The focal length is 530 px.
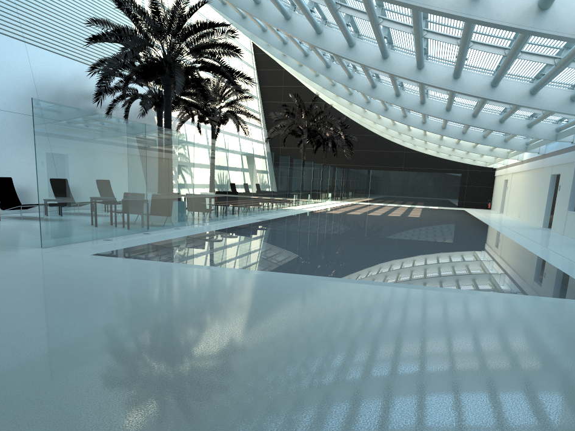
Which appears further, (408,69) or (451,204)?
(451,204)

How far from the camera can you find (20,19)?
65.2ft

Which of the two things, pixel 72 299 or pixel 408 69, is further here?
pixel 408 69

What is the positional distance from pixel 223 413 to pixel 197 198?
45.5 ft

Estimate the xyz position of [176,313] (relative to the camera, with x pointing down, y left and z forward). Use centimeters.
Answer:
(105, 120, 563)

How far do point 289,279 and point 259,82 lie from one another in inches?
1640

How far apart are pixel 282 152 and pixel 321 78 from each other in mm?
20187

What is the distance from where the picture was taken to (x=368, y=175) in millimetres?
44462

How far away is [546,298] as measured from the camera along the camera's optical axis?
25.2 feet

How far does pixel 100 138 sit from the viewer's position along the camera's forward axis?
11755 millimetres

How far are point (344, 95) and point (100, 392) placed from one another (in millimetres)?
25192

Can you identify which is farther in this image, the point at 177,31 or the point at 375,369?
the point at 177,31

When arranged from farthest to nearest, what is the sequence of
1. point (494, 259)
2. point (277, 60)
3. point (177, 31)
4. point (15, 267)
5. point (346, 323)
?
point (277, 60)
point (177, 31)
point (494, 259)
point (15, 267)
point (346, 323)

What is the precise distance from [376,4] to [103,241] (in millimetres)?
7588

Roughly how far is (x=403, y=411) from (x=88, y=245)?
28.9 ft

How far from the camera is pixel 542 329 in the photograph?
5.68 metres

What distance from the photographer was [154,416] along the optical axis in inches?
121

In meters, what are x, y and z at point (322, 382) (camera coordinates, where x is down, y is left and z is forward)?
(1.23, -0.26, 3.80)

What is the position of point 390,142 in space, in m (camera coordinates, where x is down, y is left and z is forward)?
(-5.84, -8.45, 45.22)

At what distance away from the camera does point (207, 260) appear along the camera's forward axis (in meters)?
9.75

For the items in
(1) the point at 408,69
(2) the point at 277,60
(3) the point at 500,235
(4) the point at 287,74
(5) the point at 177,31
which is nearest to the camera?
(1) the point at 408,69

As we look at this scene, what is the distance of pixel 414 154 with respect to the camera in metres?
44.8

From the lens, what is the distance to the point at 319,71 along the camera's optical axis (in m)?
21.4
